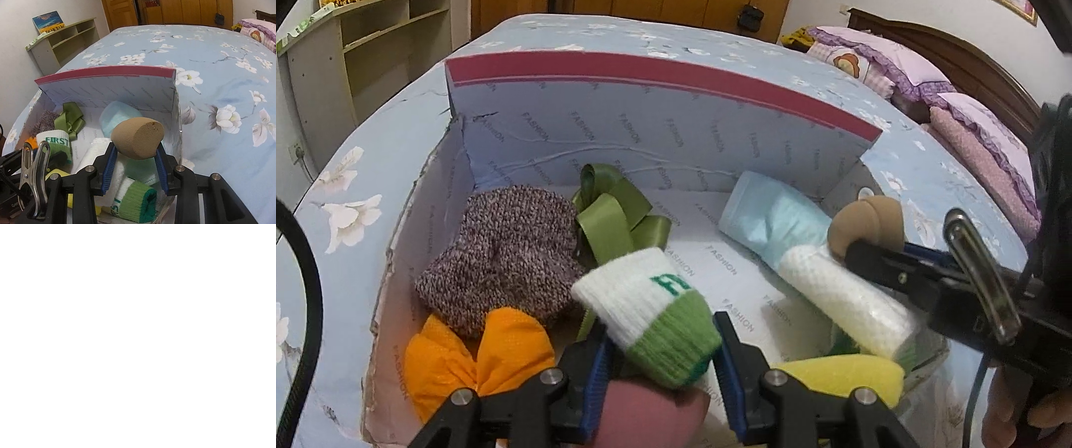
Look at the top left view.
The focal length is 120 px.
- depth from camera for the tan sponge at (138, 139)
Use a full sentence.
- The camera sees the tan sponge at (138, 139) at a depth of 3.8 inches.
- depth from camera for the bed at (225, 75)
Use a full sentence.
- The camera sees the bed at (225, 75) at a depth of 10.1 inches.
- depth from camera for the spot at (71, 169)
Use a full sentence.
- The camera sees the spot at (71, 169) at a depth of 6.0 inches.
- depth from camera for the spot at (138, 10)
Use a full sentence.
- The camera sees the spot at (138, 10) at a depth of 87.4 inches.
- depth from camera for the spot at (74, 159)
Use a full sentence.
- The camera sees the spot at (74, 159) at a depth of 6.5 inches.
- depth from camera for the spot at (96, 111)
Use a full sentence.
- The camera sees the spot at (96, 111) at a depth of 8.7 inches.
